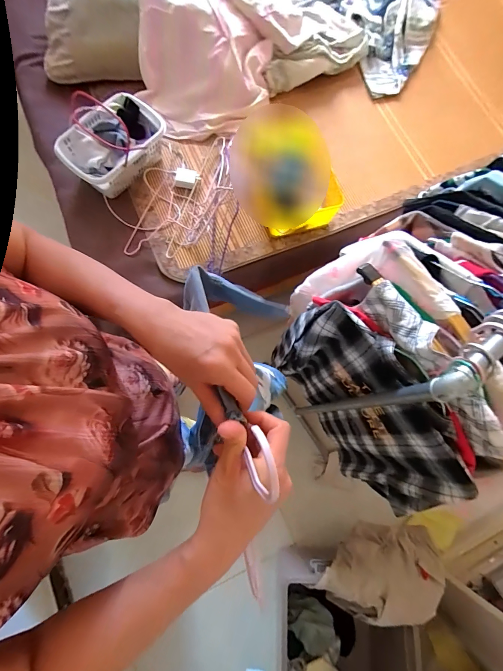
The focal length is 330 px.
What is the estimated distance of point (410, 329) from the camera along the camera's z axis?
0.47 meters

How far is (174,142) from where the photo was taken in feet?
3.29

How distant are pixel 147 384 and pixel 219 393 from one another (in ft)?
0.61

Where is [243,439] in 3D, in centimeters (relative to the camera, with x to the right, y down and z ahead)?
(-0.7, 8.7, 27.2)

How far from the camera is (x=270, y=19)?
94.7cm

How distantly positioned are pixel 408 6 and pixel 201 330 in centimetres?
144.3

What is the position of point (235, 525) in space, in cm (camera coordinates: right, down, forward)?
(-1.4, 15.6, 27.0)

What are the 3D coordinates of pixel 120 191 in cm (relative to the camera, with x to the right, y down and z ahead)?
(-38.3, -41.9, 95.4)

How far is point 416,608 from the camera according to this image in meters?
0.86

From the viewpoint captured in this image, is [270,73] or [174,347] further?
[270,73]

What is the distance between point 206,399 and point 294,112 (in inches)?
41.83

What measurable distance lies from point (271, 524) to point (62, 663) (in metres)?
1.14

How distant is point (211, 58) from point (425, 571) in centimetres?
156.9

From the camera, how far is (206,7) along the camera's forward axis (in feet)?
3.02

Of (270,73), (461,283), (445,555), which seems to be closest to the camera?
(461,283)

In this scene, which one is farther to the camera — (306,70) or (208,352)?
(306,70)

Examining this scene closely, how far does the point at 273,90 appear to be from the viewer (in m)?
1.07

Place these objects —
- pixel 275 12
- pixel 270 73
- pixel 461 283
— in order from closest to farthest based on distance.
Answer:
pixel 461 283
pixel 275 12
pixel 270 73

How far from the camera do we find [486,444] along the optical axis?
0.45 m

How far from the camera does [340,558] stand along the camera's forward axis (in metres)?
0.94

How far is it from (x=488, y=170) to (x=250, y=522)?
0.72 meters

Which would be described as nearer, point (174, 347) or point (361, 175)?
point (174, 347)

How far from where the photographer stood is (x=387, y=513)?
46.17 inches
